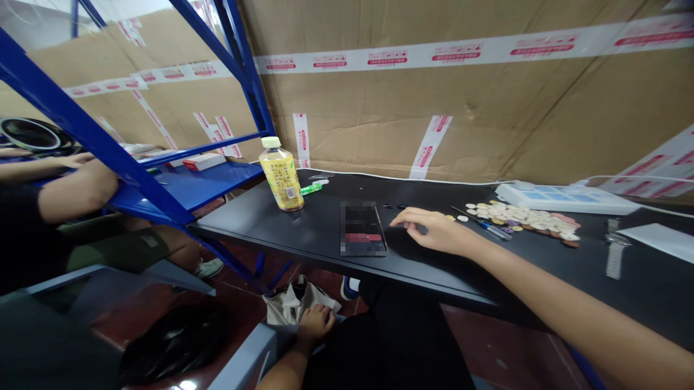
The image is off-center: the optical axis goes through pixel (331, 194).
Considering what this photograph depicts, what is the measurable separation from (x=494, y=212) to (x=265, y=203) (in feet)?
1.773

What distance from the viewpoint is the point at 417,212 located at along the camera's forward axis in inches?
11.11

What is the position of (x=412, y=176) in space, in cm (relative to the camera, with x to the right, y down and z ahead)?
(25.3, -7.4, 53.8)

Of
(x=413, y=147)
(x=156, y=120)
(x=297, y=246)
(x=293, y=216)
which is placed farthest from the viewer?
(x=156, y=120)

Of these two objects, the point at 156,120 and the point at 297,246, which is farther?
the point at 156,120

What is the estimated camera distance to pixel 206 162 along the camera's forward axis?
2.211 ft

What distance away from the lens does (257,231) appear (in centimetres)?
36.3

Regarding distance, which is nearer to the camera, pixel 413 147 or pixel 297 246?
pixel 297 246

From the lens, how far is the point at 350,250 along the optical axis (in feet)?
0.978

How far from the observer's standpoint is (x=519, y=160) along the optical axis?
433mm

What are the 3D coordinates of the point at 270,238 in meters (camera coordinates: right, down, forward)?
(-0.124, 0.116, 0.343)

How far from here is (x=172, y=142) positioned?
804mm

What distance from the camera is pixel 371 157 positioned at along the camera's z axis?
1.791ft

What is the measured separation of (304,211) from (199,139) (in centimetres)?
67.6

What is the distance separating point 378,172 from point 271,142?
1.214 feet

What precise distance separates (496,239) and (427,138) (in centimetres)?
34.7

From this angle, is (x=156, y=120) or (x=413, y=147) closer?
(x=413, y=147)

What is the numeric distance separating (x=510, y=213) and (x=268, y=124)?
69.5 cm

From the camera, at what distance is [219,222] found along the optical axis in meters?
0.396

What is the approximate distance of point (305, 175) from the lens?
0.659 metres

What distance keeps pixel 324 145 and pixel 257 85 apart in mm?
269

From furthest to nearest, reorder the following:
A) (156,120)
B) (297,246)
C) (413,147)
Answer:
(156,120)
(413,147)
(297,246)

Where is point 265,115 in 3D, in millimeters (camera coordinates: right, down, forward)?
(-202, -313, 521)
